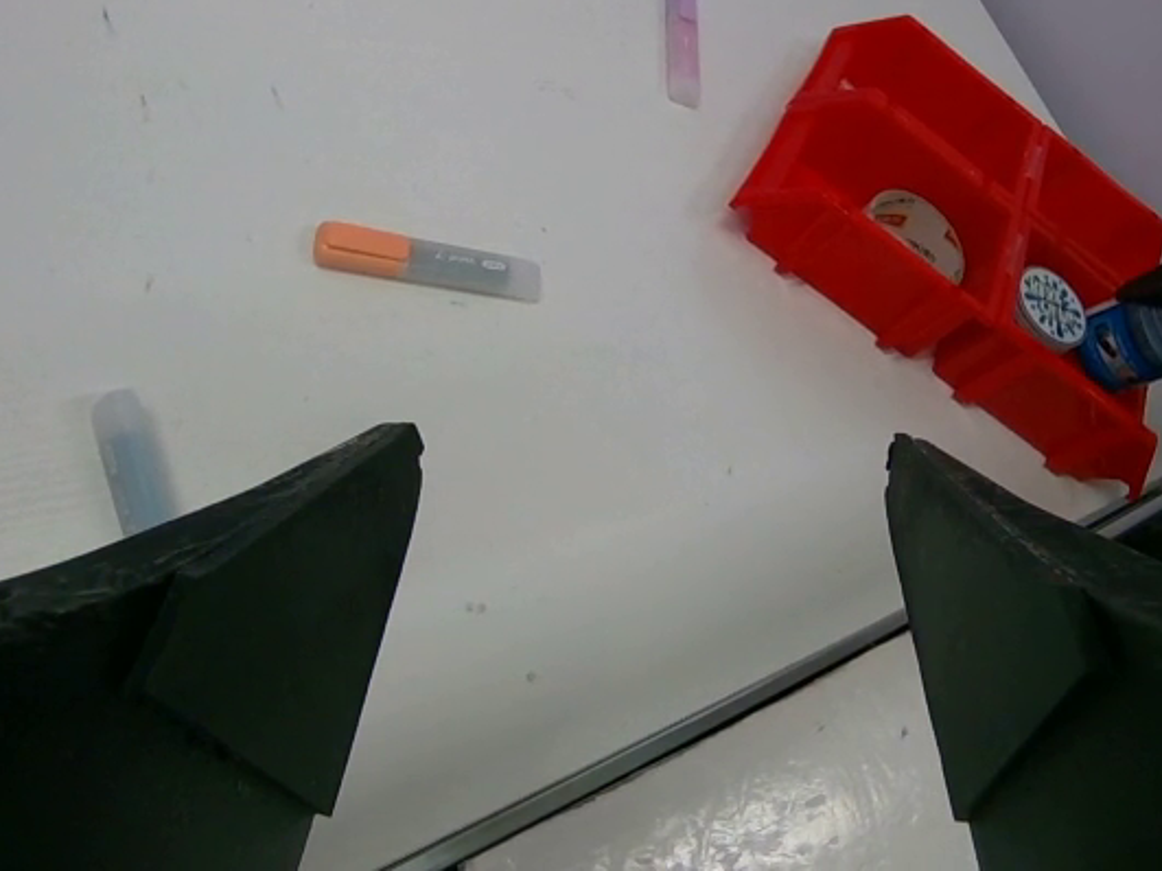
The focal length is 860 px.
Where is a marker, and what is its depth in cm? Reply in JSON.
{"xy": [349, 248], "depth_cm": 42.7}
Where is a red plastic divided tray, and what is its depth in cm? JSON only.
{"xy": [893, 110], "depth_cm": 58.9}
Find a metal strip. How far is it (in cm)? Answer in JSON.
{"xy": [554, 799], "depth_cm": 37.2}
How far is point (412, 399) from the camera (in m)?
0.42
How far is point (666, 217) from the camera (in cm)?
55.6
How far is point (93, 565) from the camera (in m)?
0.09
